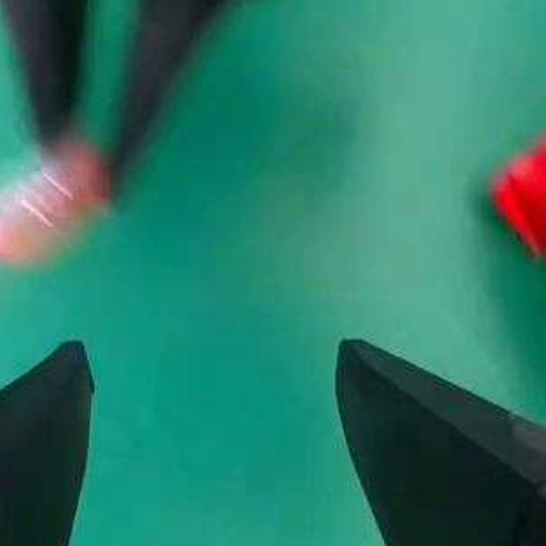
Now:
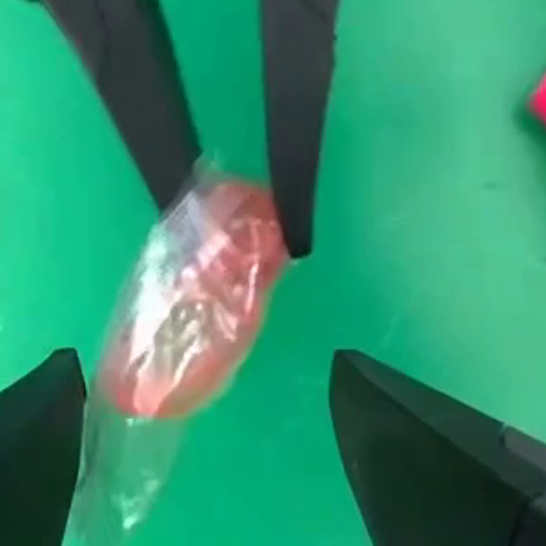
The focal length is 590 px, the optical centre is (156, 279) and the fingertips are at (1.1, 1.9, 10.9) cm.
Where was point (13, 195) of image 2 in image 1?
out of view
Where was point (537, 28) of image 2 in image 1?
[507, 121]
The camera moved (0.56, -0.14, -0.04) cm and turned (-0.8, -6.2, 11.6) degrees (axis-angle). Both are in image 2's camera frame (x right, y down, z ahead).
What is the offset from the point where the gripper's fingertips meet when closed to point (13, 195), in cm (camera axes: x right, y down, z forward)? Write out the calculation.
In image 1: out of view, so can't triangulate
Depth ≈ 25.5 cm
Right of the camera = (x - centre x) · depth / focal length = (13 - 156) · 25.5 / 590 = -6.2 cm
Down from the camera = (y - centre y) · depth / focal length = (195 - 279) · 25.5 / 590 = -3.6 cm
Offset = (right, down, depth) - fingertips = (-6.2, -3.6, 25.5) - (1.1, 1.9, 10.9) = (-7.3, -5.5, 14.6) cm
Between the fingers? no
